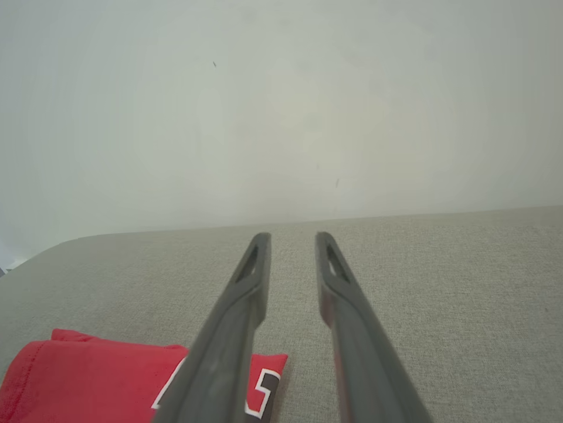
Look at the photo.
Point (491, 400) has a depth from the camera of 16 cm.
Point (194, 140) appears at a camera distance of 59 cm.
The real-world distance between point (277, 308) and point (194, 140) is approximately 43 cm.
Relative to the camera, point (170, 284) sits at a depth of 34 cm.
As the crow flies, point (61, 348) to point (170, 284) is 12 cm.
Point (301, 402) and point (99, 24) sit about 68 cm from each other.
The camera is separated from point (277, 308) by 27 cm.
